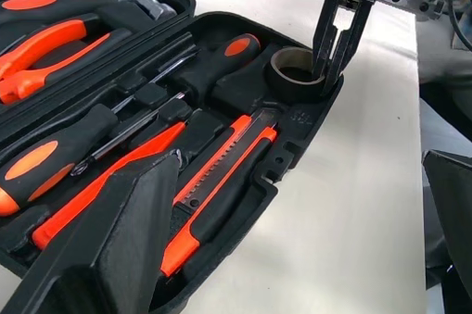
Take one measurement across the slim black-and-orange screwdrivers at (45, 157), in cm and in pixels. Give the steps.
Physical size ≈ 2.4 cm
Opposite edges: (35, 144), (61, 179)
Size in pixels = √((61 − 35)² + (179 − 144)²) = 44 px
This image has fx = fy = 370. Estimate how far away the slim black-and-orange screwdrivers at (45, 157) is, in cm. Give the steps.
Depth = focal length × physical size ÷ size in pixels = 370 × 2.4 ÷ 44 = 20.2 cm
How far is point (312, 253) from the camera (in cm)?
20.7
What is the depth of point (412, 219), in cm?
23.6
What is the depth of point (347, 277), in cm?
20.1
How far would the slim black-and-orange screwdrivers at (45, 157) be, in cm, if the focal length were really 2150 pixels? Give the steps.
Depth = focal length × physical size ÷ size in pixels = 2150 × 2.4 ÷ 44 = 117.3 cm
